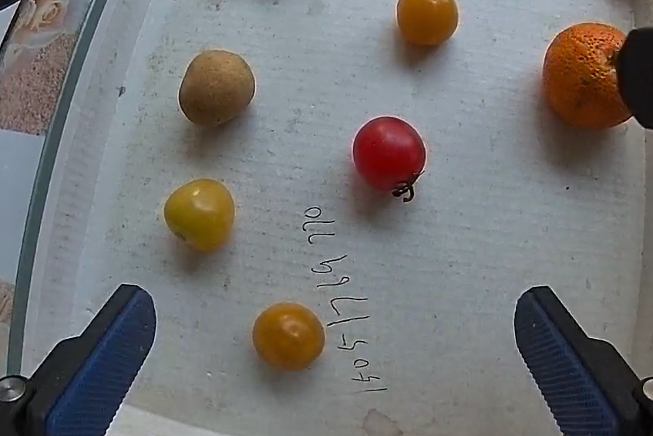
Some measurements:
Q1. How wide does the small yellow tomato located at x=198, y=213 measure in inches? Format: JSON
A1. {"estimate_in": 0.8}

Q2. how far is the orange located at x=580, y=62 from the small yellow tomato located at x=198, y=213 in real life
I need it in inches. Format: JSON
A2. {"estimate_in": 5.0}

